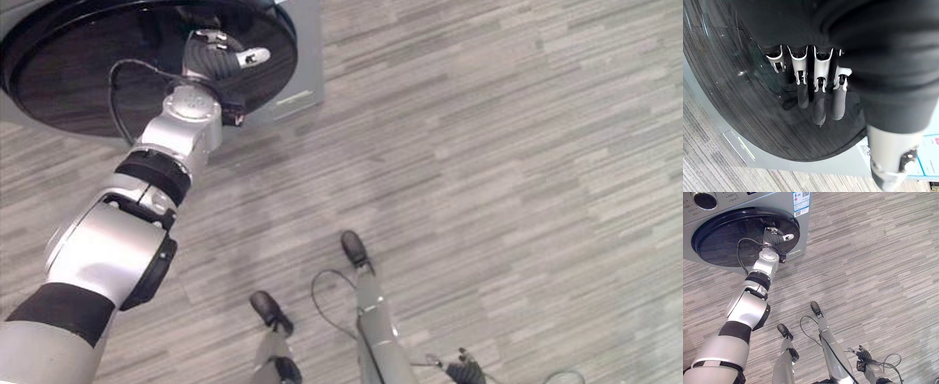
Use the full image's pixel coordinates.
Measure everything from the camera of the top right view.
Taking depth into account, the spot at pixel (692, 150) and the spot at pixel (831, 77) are 56.3cm apart.
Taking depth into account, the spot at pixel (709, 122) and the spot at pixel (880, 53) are 60.9cm apart.
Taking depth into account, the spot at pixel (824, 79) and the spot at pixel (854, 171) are 19.9cm apart.
